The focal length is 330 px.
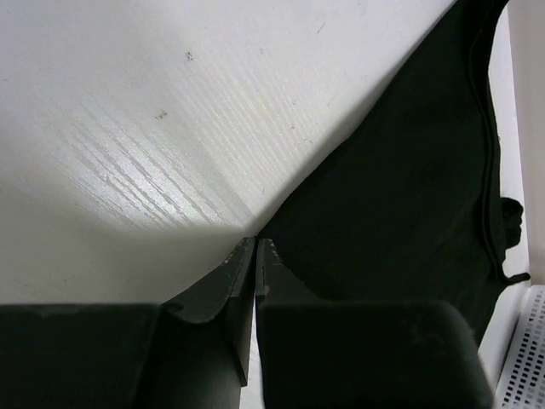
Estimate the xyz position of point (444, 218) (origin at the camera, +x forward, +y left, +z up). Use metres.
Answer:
(0.281, -0.152, -0.008)

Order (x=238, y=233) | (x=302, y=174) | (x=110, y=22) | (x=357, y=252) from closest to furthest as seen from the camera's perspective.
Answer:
(x=110, y=22), (x=238, y=233), (x=302, y=174), (x=357, y=252)

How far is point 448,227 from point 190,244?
247 millimetres

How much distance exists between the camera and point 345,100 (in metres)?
0.186

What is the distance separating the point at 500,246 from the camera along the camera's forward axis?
416mm

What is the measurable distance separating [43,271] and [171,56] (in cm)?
8.3

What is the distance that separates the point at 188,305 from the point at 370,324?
0.171ft

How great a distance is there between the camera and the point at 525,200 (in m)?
0.532

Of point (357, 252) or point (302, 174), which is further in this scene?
point (357, 252)

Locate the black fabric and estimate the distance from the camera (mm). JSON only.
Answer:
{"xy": [400, 195], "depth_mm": 230}

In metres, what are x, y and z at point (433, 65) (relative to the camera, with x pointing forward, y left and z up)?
(0.240, -0.122, 0.105)

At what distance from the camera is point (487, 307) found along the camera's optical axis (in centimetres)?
44.0

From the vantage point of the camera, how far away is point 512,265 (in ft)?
1.750

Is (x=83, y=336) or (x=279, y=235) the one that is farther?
(x=279, y=235)

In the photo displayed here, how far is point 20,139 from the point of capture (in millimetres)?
93

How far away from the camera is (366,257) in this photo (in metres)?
0.210

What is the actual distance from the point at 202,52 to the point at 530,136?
1.707 ft

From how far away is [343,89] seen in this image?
184 mm
